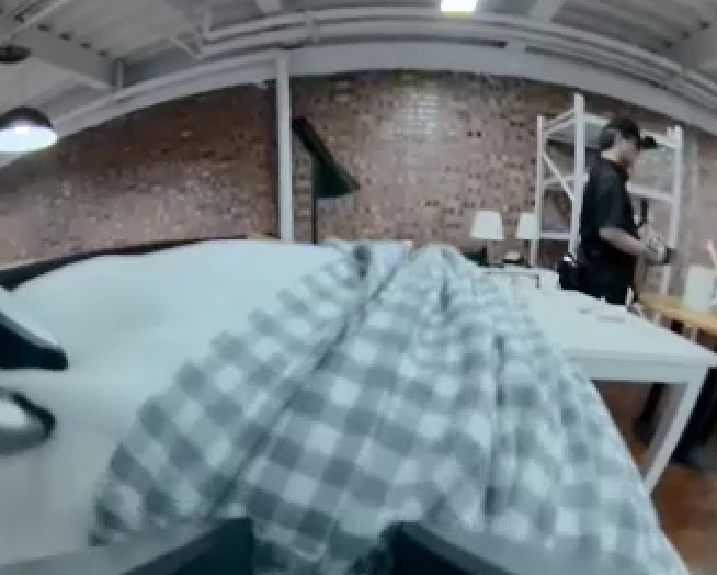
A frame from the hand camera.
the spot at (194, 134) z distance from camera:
2.9 metres
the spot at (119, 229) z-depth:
3.1 metres
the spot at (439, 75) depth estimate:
2.7 metres
